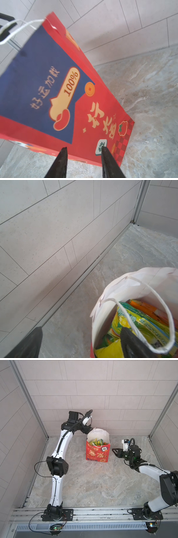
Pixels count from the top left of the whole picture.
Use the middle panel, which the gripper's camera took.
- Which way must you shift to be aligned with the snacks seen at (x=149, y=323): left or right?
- Right
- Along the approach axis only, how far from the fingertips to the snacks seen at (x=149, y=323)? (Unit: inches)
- 3.5 inches
